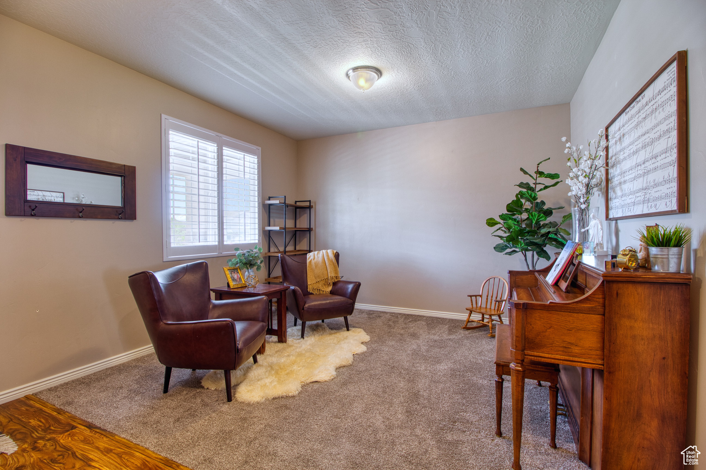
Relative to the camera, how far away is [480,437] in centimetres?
193

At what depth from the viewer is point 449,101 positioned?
12.8ft

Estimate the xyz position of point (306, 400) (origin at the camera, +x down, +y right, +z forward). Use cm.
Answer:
(122, -34, 235)

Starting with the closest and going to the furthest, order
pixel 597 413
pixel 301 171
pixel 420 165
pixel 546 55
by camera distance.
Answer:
1. pixel 597 413
2. pixel 546 55
3. pixel 420 165
4. pixel 301 171

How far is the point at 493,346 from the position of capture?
345 centimetres

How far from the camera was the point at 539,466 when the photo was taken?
1.70 m

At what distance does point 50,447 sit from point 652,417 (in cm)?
312

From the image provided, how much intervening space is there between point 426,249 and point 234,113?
3286 mm

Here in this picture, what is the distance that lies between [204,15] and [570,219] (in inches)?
160

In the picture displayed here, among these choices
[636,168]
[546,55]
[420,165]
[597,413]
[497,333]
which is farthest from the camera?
[420,165]

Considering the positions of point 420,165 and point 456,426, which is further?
point 420,165

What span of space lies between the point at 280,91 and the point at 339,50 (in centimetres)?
111

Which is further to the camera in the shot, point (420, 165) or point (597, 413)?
point (420, 165)

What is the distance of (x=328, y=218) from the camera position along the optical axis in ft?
18.1

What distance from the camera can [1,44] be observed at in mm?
2338

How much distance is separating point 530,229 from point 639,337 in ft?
7.38

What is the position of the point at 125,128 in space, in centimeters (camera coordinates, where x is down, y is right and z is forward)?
(-103, -220, 311)

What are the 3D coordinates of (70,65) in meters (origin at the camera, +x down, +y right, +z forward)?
(-1.44, -2.39, 2.72)

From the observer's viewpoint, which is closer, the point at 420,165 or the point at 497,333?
the point at 497,333

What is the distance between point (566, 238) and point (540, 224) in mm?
756

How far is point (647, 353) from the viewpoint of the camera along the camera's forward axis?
1.39 metres

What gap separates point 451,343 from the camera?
140 inches

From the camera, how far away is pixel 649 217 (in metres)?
1.79
